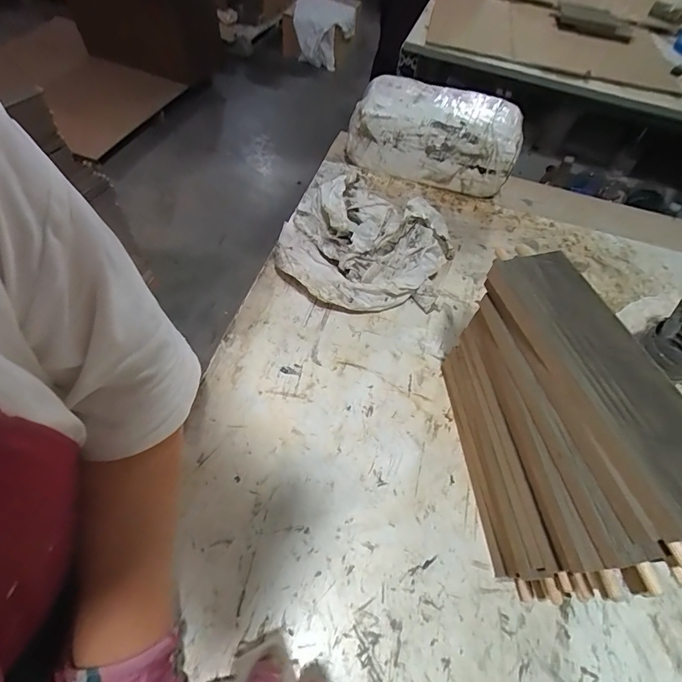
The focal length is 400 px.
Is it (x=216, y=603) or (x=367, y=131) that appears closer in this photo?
(x=216, y=603)

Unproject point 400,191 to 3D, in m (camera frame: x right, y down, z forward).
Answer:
(0.096, -0.238, 0.643)

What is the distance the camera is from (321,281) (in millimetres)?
458

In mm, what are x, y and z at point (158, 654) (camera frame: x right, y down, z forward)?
(-115, 197, 252)

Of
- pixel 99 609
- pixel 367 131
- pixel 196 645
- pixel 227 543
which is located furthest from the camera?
pixel 367 131

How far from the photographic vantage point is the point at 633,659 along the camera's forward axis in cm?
31.8

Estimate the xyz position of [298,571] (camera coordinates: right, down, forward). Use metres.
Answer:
(-0.035, 0.189, 0.331)

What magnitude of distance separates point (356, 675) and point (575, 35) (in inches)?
59.98

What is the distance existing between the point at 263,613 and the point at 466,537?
0.593 ft

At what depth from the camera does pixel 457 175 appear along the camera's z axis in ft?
2.012

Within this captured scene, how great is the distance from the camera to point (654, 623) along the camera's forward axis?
33.1 centimetres

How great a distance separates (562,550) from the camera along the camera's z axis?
26.1 cm

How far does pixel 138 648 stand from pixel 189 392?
0.161 m

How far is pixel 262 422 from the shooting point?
396 millimetres

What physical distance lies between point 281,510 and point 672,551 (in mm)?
273

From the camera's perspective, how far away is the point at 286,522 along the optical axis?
350mm

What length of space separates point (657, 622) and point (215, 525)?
1.234 feet

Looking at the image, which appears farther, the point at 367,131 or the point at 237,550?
the point at 367,131

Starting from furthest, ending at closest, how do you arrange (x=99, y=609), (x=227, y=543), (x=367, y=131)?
(x=367, y=131) > (x=227, y=543) > (x=99, y=609)

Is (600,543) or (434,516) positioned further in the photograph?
(434,516)

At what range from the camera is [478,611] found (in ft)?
1.072

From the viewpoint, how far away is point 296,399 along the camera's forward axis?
41.6 cm

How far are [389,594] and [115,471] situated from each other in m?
0.232
